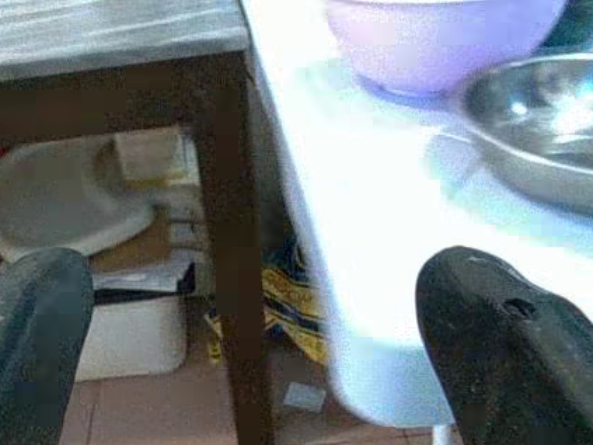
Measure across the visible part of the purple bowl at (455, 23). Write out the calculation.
Real size ≈ 12.2 cm
Opposite edges: (331, 30), (558, 19)
Size in the image = √((558 - 331)² + (30 - 19)²) = 227 px
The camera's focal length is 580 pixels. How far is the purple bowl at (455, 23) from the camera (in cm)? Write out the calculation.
Distance = focal length × real size / size in the image = 580 × 12.2 / 227 = 31.2 cm
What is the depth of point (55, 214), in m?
1.02
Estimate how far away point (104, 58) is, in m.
0.51
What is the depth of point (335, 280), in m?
0.22
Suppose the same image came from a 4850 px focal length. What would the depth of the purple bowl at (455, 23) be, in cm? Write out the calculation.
Distance = focal length × real size / size in the image = 4850 × 12.2 / 227 = 260.7 cm
